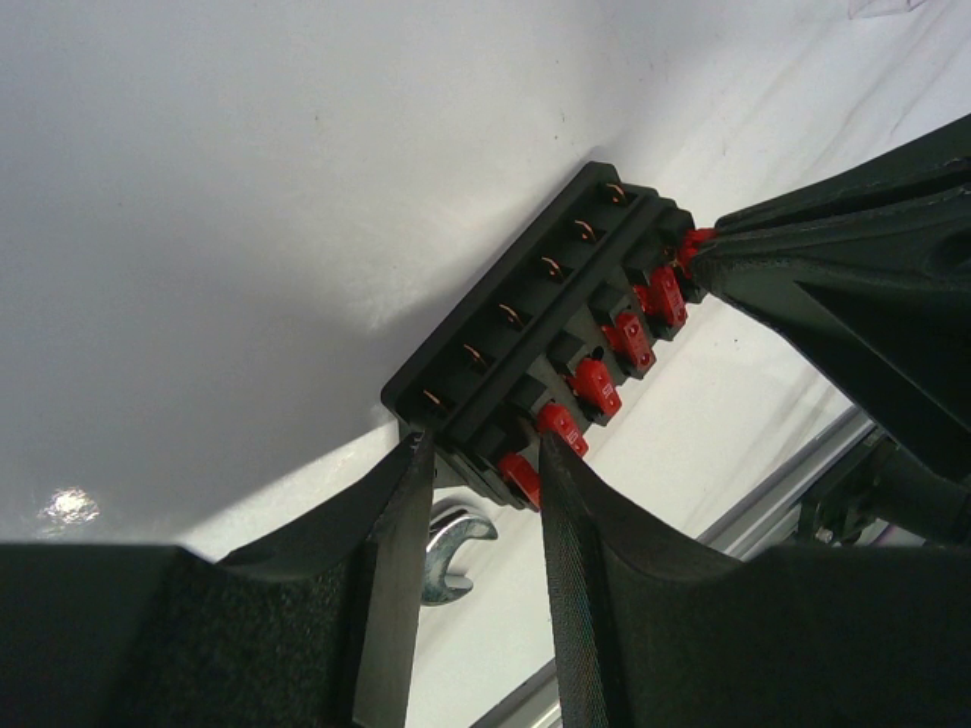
**Question:** how far left or right do the fingers have to go to be in line with the small red fuse @ (x=662, y=302)
Tell me briefly.
**Answer:** It's 5.4 cm to the right.

**Question:** Distance from the jaw tips to the small red fuse @ (x=662, y=302) along the approach axis? Tell me briefly.
**Answer:** Something like 3.4 cm.

**Question:** 0.8 cm forward along the gripper axis — would that still leave it short of the tiny red fuse @ (x=628, y=337)?
**Answer:** yes

**Question:** Is the tiny red fuse @ (x=628, y=337) located on the left relative to the gripper in this image?
**Answer:** no

**Question:** Distance, please: fingertips to the wrench. Tell me briefly.
**Answer:** roughly 4.4 cm

